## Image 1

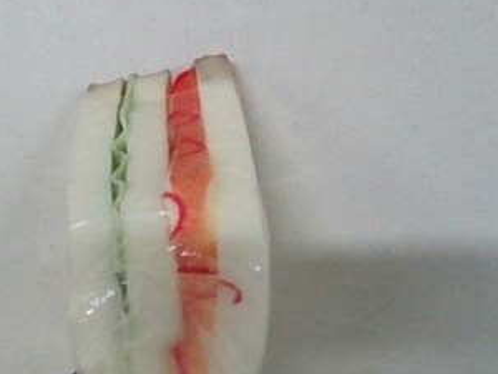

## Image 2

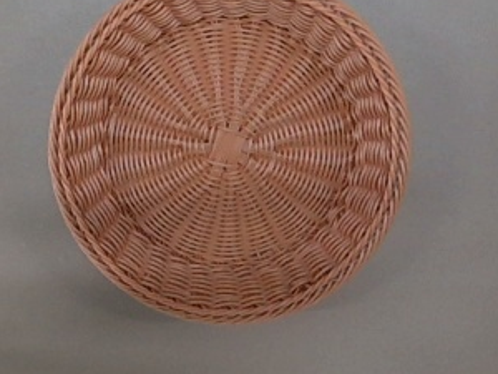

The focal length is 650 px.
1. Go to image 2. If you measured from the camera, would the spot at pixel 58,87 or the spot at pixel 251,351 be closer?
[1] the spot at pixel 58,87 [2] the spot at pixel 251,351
[1] the spot at pixel 58,87
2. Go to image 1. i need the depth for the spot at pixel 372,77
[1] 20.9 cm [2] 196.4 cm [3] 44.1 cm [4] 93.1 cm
[1] 20.9 cm
